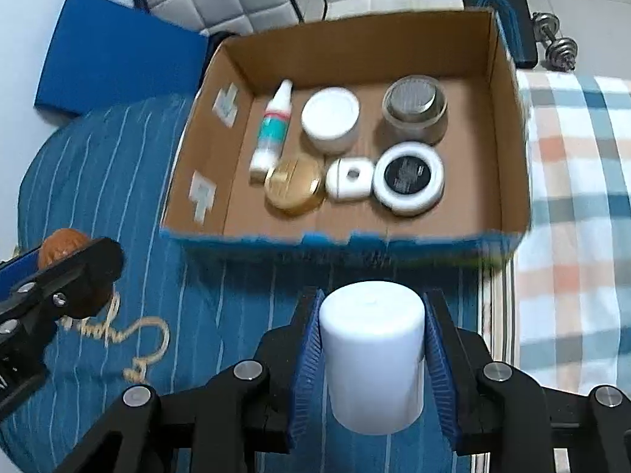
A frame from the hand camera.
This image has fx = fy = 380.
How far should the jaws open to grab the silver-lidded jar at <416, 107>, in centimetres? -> That'd be about 6.7 cm.
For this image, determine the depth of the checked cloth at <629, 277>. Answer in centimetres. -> That's 31.7 cm.
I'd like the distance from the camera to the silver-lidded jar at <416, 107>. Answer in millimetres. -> The camera is 371 mm from the silver-lidded jar at <416, 107>.
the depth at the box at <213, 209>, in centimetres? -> 40.9 cm.
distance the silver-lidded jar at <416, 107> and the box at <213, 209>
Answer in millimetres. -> That's roughly 254 mm.
